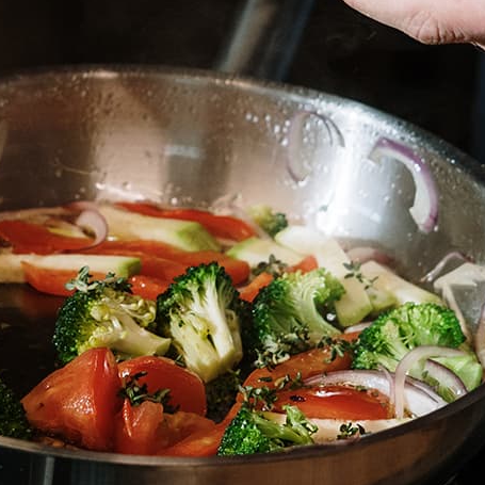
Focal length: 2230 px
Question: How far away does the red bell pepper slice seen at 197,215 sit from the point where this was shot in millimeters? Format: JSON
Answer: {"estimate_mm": 841}

